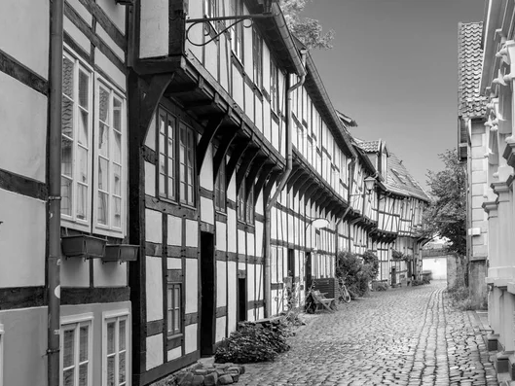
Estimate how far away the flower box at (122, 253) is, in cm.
875.8
